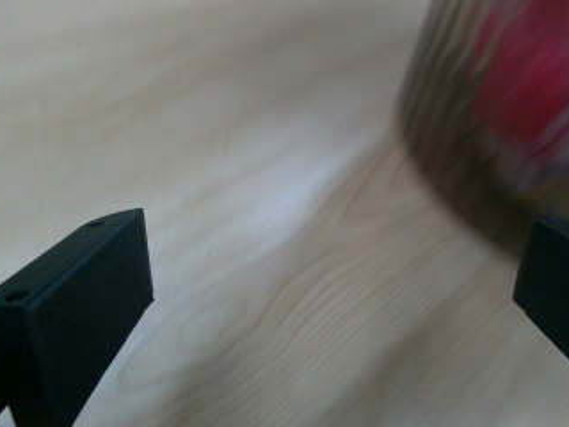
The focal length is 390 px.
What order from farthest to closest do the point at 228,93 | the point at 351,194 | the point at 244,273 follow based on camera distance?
the point at 228,93, the point at 351,194, the point at 244,273

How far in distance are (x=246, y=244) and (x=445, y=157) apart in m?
0.09

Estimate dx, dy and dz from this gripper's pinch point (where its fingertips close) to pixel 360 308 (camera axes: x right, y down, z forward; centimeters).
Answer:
(1.3, 2.6, 2.1)

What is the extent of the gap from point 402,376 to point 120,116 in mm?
156

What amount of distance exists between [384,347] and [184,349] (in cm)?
6.5

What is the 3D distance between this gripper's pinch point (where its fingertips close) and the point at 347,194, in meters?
0.05

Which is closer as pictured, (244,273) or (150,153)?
(244,273)

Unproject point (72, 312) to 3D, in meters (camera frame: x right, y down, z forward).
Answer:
(-0.035, 0.016, 0.064)

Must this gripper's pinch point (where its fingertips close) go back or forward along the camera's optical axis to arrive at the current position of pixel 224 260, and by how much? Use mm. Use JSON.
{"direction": "forward", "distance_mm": 26}

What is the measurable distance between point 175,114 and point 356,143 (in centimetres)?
8.6

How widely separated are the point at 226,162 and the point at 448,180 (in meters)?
0.10

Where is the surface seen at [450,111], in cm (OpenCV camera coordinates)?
(6.7, -4.1, 15.3)

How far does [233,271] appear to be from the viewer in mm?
137

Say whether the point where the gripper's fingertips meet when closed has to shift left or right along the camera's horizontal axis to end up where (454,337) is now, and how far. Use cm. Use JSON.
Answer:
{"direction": "right", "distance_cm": 4.6}

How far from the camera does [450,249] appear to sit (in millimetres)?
153

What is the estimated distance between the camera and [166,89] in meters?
0.19

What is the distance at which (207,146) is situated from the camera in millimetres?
170

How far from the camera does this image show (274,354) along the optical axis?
0.401ft

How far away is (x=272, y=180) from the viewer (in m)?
0.16

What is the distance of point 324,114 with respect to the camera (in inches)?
7.55

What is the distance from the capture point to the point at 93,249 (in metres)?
0.07

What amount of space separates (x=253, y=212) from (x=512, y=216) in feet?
0.33

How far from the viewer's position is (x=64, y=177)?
0.501 ft

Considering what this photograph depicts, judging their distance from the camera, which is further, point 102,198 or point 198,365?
point 102,198

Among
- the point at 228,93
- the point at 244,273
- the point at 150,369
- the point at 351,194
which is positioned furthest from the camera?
the point at 228,93

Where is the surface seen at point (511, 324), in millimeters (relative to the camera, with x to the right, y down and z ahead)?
(82, 40, 136)
